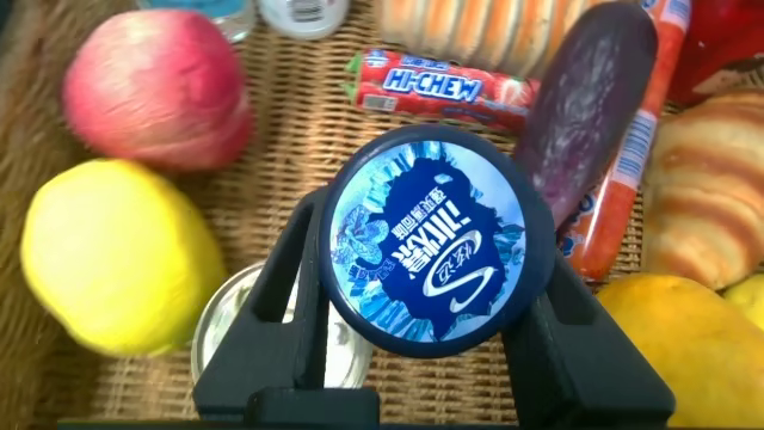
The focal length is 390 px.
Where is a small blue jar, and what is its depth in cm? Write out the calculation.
Location: (436, 231)
Endpoints: (349, 323), (512, 160)
Size in the image = √((512 - 349)² + (323 - 160)²) = 231 px
Physical size ≈ 5.4 cm
Distance from the camera = focal length × physical size / size in the image = 390 × 5.4 / 231 = 9.1 cm
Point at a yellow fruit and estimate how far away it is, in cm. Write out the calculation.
Location: (123, 260)
Endpoints: (30, 206), (201, 307)
Size in the image = √((201 - 30)² + (307 - 206)²) = 199 px
Physical size ≈ 7.0 cm
Distance from the camera = focal length × physical size / size in the image = 390 × 7.0 / 199 = 13.7 cm
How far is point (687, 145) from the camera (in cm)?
20.6
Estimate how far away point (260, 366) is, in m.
0.08
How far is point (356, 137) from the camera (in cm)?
21.9
